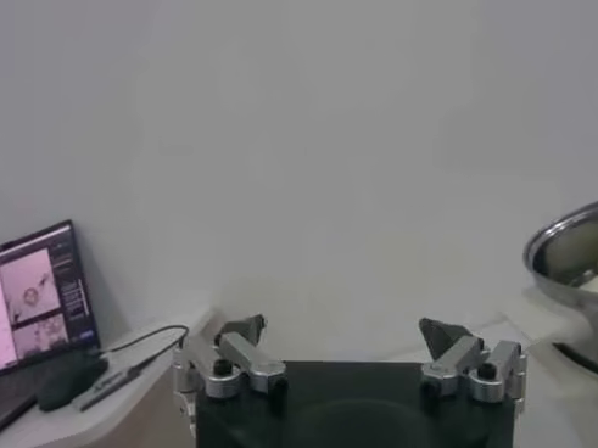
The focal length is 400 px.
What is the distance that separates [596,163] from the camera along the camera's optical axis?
643 millimetres

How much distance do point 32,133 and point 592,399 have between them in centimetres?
101.7

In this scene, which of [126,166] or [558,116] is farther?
[126,166]

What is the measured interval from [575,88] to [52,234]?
3.353 ft

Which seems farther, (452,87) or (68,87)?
(68,87)

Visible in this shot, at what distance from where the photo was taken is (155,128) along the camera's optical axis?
2.637ft

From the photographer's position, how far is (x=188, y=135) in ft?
2.596

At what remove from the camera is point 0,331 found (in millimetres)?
853

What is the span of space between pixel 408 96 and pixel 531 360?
1.568 feet

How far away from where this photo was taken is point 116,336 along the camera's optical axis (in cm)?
87.1

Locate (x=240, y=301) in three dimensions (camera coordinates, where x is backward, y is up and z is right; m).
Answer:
(-0.808, -0.154, -0.115)

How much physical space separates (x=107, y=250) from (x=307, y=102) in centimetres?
50.9

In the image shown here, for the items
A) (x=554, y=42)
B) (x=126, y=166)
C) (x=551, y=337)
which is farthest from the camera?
(x=126, y=166)

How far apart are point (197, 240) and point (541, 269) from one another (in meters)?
0.609

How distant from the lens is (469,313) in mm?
715

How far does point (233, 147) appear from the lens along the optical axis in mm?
775

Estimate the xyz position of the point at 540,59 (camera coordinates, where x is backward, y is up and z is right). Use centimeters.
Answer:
(-64.2, 27.5, 40.2)

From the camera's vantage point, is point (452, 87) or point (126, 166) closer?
point (452, 87)

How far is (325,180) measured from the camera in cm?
74.4

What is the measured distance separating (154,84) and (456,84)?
56.1 cm

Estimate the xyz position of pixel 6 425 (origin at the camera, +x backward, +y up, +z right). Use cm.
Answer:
(-57.4, -27.8, -40.1)

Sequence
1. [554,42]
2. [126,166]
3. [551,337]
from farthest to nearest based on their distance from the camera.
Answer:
[126,166] → [554,42] → [551,337]

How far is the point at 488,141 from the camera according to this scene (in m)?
0.675
